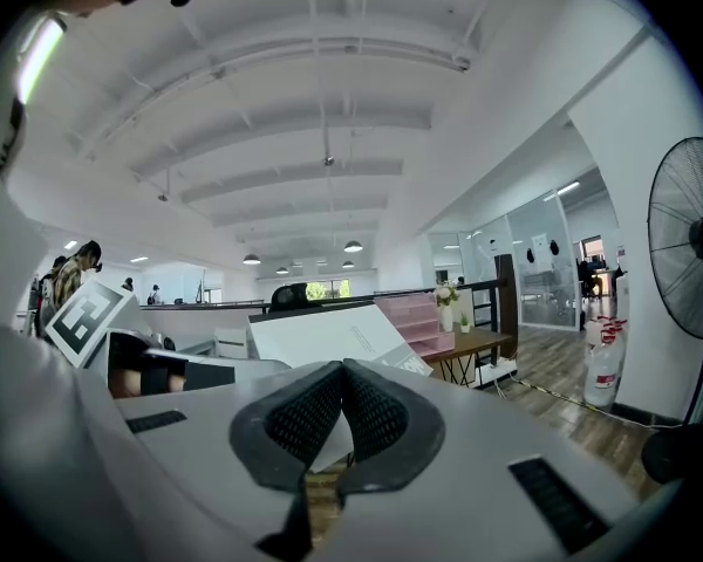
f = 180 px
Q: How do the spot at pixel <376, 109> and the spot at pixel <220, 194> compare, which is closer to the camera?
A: the spot at pixel <376, 109>
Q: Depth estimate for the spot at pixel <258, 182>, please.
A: Estimated at 3.30 m.
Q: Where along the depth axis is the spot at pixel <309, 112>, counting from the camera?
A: Roughly 1.98 m from the viewpoint.
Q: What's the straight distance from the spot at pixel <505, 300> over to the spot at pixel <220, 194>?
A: roughly 5.65 m
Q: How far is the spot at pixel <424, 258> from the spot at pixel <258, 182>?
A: Roughly 4.14 m in a straight line.
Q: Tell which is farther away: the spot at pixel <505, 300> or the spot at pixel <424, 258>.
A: I'd go with the spot at pixel <424, 258>.
